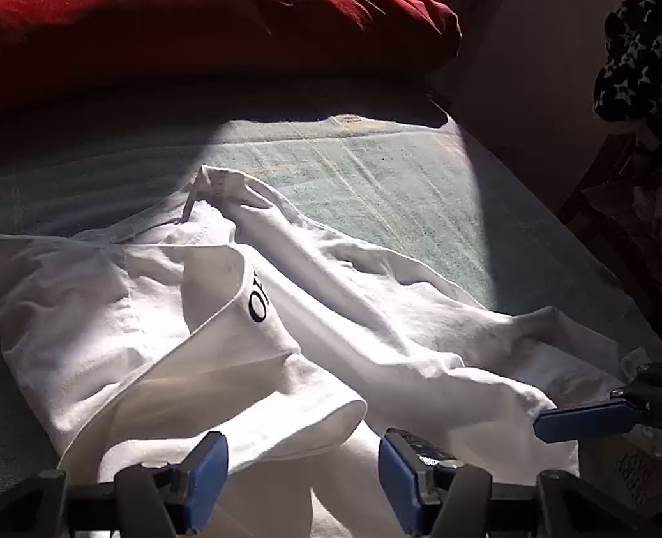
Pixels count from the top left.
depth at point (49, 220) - 333 millimeters
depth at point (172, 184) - 398 millimeters
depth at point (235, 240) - 365 millimeters
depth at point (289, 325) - 307 millimeters
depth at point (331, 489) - 243 millimeters
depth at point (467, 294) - 407 millimeters
